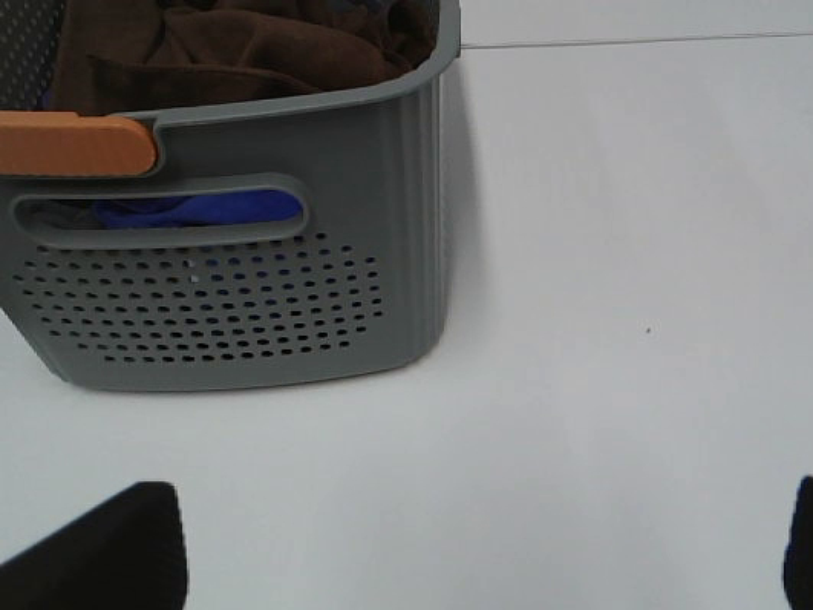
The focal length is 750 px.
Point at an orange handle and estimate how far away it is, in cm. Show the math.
Pixel: (77, 146)
Endpoints: (78, 176), (80, 115)
Size in pixels = sqrt((80 - 78)**2 + (176 - 115)**2) = 61 px
Actual size ~ 2.4 cm
Depth = focal length * actual size / size in pixels = 750 * 2.4 / 61 = 29.5 cm
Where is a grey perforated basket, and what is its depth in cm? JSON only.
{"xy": [231, 290], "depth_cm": 37.1}
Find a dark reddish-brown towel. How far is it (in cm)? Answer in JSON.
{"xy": [261, 46], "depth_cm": 47.9}
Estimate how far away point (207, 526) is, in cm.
38.7
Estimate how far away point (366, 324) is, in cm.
40.9
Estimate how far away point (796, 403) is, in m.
0.439
